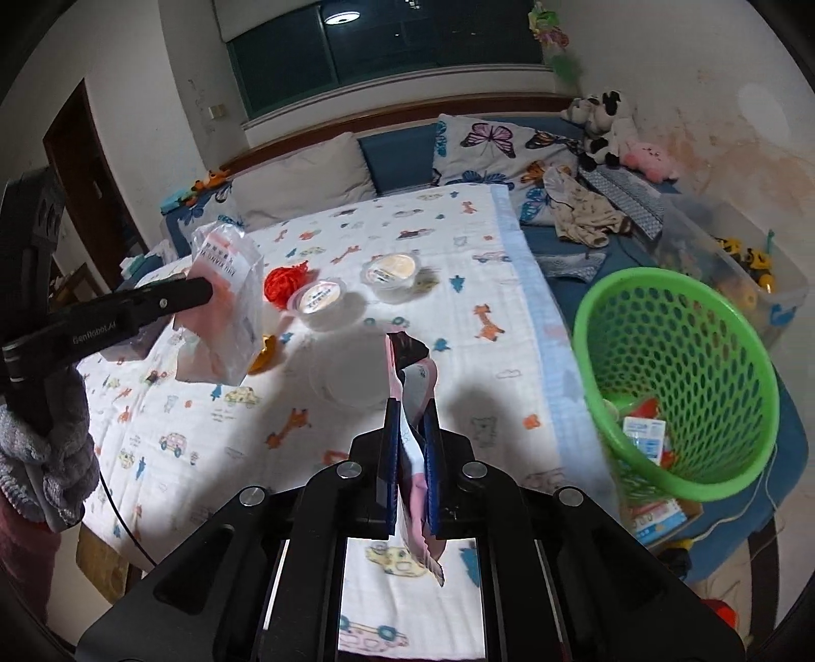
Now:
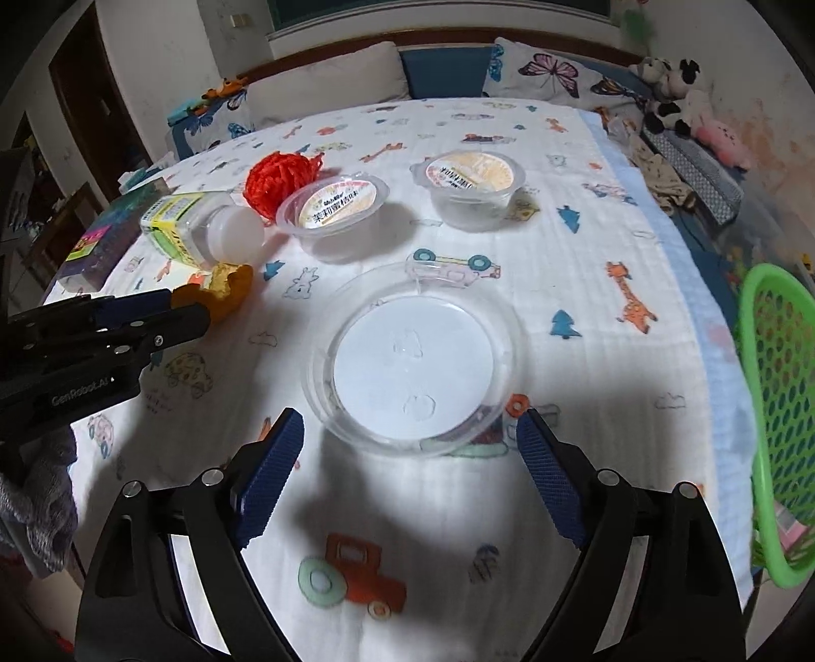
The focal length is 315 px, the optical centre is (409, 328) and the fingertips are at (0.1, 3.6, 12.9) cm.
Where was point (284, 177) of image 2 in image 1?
[288, 283]
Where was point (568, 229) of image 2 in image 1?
[454, 291]
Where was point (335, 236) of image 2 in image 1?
[321, 315]
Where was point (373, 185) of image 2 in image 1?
[338, 285]
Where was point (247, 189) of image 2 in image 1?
[266, 290]
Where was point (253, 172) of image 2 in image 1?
[268, 280]
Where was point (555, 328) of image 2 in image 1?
[435, 347]
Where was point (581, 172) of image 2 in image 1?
[476, 246]
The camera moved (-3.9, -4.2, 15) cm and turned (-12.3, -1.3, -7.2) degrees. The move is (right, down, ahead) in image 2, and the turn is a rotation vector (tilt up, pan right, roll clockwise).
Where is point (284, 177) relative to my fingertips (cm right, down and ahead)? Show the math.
Same point in image 1: (288, 283)
Lens distortion: too large to triangulate
Depth ~ 19.0 cm
Right of the camera ~ -8.8 cm
Down from the camera ~ -10.5 cm
From the fingertips = (right, down, depth) - fingertips = (-8.8, -10.5, 19.0) - (0.1, 3.6, 12.9) = (-8.9, -14.1, 6.1) cm
Would closing now pinch that exact spot? no
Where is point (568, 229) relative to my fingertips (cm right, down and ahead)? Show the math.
Same point in image 1: (454, 291)
Lens distortion: too large to triangulate
Depth ~ 18.6 cm
Right of the camera ~ 10.7 cm
Down from the camera ~ -6.7 cm
From the fingertips = (right, down, depth) - fingertips = (10.7, -6.7, 18.6) - (0.1, 3.6, 12.9) = (10.6, -10.3, 5.7) cm
Would closing now pinch that exact spot? no
